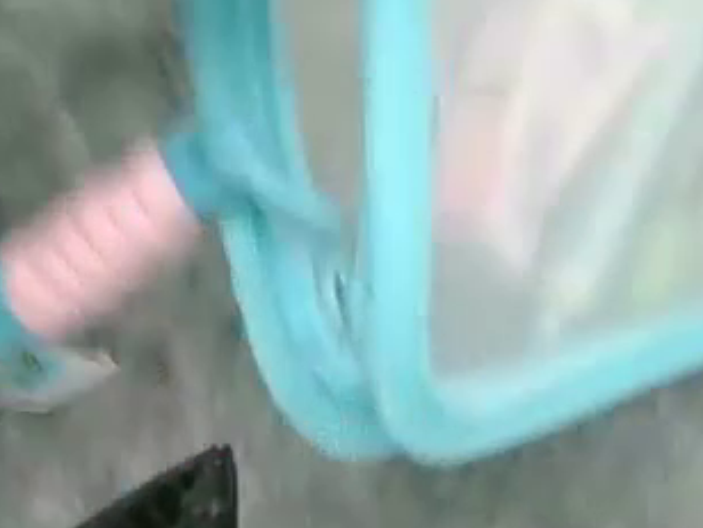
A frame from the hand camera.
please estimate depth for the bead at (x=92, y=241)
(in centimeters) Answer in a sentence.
Relative to the camera, the bead at (x=92, y=241) sits at a depth of 14.2 cm.

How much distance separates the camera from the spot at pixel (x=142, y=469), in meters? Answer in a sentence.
From where the picture was taken, the spot at pixel (x=142, y=469) is about 0.212 m away.

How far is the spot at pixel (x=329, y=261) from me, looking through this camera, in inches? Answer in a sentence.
From where the picture was taken, the spot at pixel (x=329, y=261) is about 5.6 in away.

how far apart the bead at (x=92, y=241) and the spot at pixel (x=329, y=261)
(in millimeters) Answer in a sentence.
The segment joining the bead at (x=92, y=241) and the spot at pixel (x=329, y=261) has a length of 33 mm.

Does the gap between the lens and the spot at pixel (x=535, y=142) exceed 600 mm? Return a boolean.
False

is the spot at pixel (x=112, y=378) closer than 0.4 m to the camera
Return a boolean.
True

